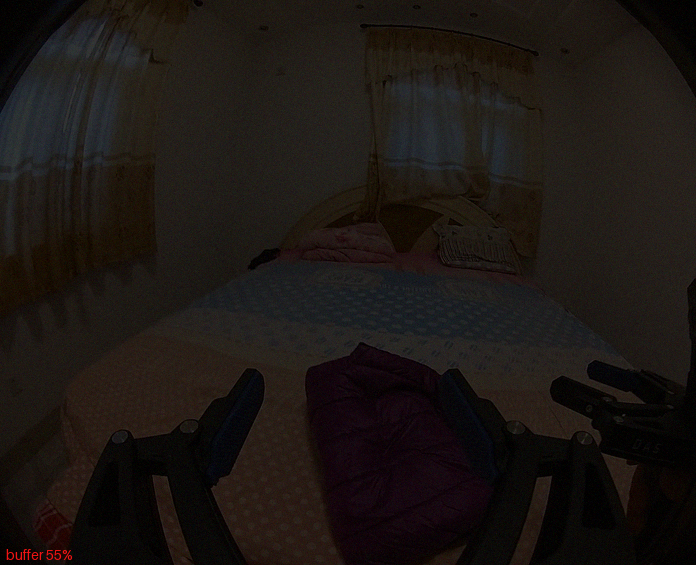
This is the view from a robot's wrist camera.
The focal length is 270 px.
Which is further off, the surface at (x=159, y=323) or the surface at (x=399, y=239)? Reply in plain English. I think the surface at (x=399, y=239).
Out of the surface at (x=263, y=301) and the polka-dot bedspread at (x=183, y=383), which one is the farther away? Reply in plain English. The surface at (x=263, y=301) is further.
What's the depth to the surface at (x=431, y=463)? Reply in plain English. 9.2 in, roughly.
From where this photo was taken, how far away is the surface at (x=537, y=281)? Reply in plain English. Around 70.7 in.
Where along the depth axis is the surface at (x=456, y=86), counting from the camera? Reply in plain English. That's 56.7 in.
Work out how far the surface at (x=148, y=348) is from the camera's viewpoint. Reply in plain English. Estimated at 20.7 in.
